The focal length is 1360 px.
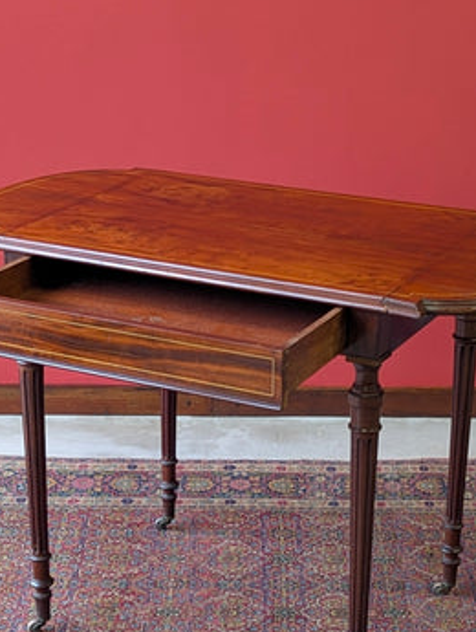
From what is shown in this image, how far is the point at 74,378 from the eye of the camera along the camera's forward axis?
3.70 m

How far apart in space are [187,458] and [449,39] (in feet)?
4.05

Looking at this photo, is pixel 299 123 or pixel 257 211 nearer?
pixel 257 211

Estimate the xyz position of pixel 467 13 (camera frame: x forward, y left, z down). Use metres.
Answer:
(3.39, -0.57, -0.75)

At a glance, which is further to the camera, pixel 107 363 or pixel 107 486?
pixel 107 486

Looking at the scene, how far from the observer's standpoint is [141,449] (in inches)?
136

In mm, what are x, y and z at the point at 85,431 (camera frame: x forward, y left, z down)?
(3586, 405, 306)

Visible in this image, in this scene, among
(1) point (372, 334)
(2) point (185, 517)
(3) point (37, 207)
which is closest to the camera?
(1) point (372, 334)

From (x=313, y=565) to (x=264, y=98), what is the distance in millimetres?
1234

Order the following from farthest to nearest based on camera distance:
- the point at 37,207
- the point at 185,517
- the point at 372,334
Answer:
1. the point at 185,517
2. the point at 37,207
3. the point at 372,334

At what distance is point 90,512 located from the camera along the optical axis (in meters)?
3.11

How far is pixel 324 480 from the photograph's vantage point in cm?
327

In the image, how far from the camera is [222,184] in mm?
2798

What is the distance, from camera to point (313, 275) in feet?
7.22

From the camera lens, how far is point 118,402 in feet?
12.1

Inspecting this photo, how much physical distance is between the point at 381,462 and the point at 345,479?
0.13 metres

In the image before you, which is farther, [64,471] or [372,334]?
[64,471]

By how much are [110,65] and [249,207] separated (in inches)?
39.3

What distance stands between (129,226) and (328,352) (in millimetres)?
518

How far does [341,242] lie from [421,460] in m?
1.15

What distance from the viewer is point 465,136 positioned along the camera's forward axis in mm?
3470

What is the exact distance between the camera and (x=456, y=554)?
277 cm

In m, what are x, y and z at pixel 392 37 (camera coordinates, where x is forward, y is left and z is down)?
(3.41, -0.39, -0.69)
